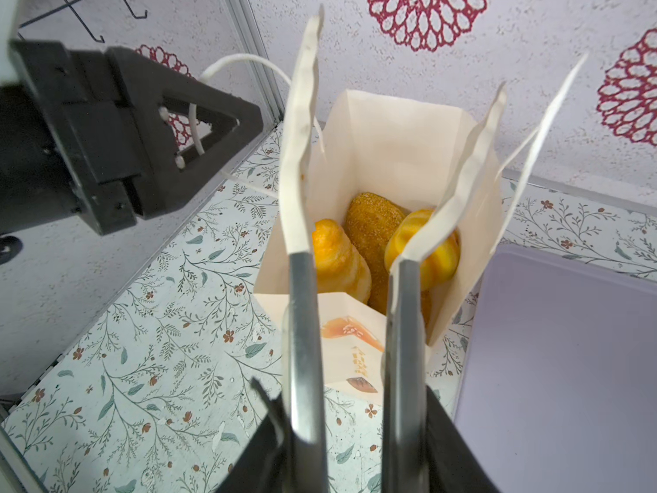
Measured from the camera, the farther of the surface at [468, 386] and the surface at [62, 314] is the surface at [62, 314].
The surface at [101, 393] has a depth from the camera of 18.6 inches.
The range from the camera to the surface at [245, 251] is 21.8 inches.
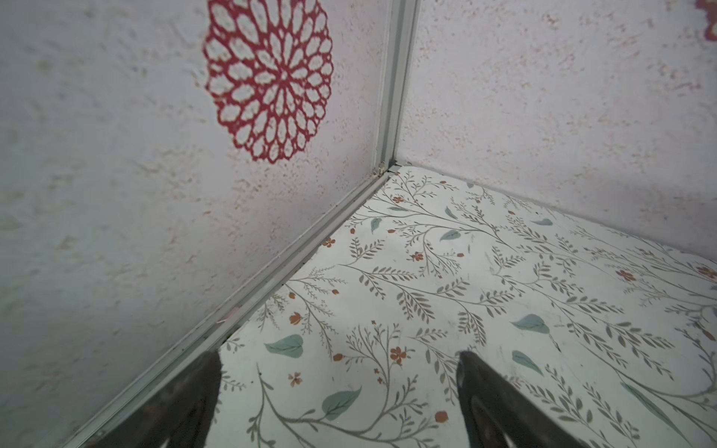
Measured from the camera, the farther of the surface at [239, 98] and the surface at [86, 34] is the surface at [239, 98].
The surface at [369, 62] has a depth from the camera of 15.0 inches.
The range from the camera to the surface at [551, 134] is 13.9 inches.
